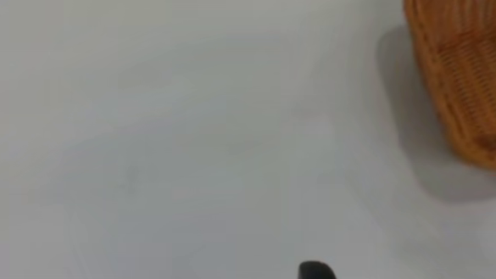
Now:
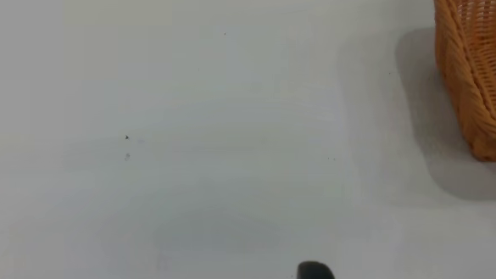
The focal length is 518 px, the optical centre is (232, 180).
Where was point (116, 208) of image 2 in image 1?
[132, 252]
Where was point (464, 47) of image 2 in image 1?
[437, 72]
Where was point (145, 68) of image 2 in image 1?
[138, 105]
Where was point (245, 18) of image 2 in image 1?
[227, 38]
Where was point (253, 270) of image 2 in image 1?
out of view
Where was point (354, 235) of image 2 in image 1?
[350, 252]
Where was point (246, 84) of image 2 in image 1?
[235, 110]
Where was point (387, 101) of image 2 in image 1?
[371, 111]
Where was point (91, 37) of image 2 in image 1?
[82, 79]
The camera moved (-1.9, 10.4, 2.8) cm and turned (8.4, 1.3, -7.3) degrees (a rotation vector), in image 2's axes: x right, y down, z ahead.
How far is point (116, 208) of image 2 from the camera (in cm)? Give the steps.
Same point in image 1: (132, 252)
Lens distortion: small
With the camera's turn undone = (132, 252) rotated by (-8.4, -1.3, 7.3) degrees = (103, 317)
Disparity in y = 317 - 208 = 109 px
Pixels from centre = 317 - 180 = 137 px
Depth = (focal length * move down - pixels from centre * move ahead) / disparity = (518 * 10.4 - 137 * 2.8) / 109 = (5387.2 - 383.6) / 109 = 5003.6 / 109 = 45.9 cm
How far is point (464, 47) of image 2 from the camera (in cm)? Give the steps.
Same point in image 1: (437, 72)
Lens distortion: small
With the camera's turn undone = (437, 72) rotated by (-8.4, -1.3, 7.3) degrees = (427, 175)
Disparity in y = 175 - 47 = 128 px
Pixels from centre = 175 - 180 = -5 px
Depth = (focal length * move down - pixels from centre * move ahead) / disparity = (518 * 10.4 - (-5) * 2.8) / 128 = (5387.2 - (-14)) / 128 = 5401.2 / 128 = 42.2 cm
